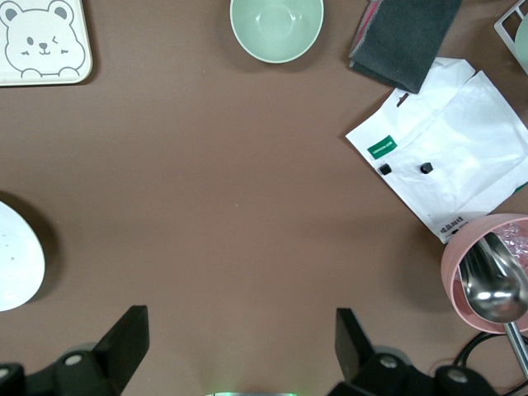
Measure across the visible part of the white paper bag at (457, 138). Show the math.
True size ≈ 21.1 cm
Edge pixels: (396, 193), (503, 98)
Size in the image = √((503 − 396)² + (193 − 98)²) = 143 px
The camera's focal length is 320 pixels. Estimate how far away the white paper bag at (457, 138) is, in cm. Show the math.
Depth = focal length × true size ÷ size in the image = 320 × 21.1 ÷ 143 = 47.2 cm
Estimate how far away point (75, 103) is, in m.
0.490
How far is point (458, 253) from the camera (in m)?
0.473
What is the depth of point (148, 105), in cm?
49.0
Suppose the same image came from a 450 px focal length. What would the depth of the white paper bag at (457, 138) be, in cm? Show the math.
Depth = focal length × true size ÷ size in the image = 450 × 21.1 ÷ 143 = 66.4 cm
